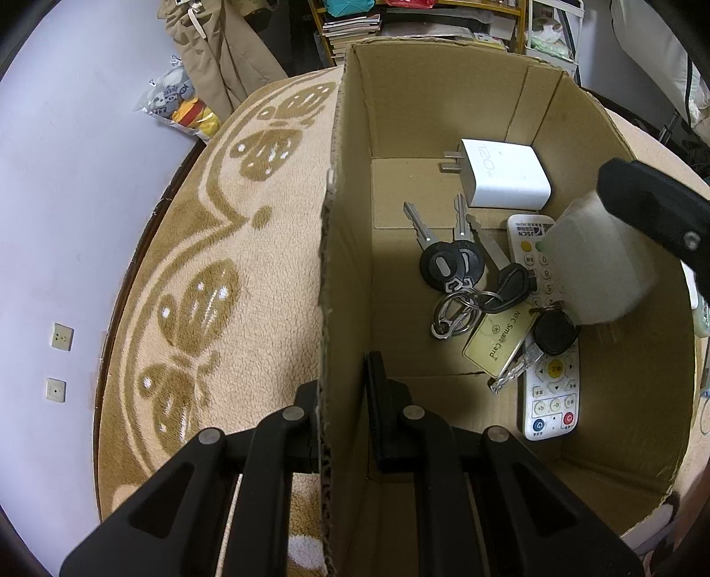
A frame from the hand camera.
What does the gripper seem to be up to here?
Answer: It seems to be picking items out of a box or placing them into it.
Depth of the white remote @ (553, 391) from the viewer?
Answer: About 4.8 in
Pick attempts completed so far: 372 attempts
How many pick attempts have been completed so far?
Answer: So far, 372 attempts have been completed.
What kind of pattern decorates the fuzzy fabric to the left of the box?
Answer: It has brown butterfly-like or floral shapes and curving lines on a tan background.
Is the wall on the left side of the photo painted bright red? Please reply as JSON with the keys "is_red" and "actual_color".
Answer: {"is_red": false, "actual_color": "pale bluish white"}
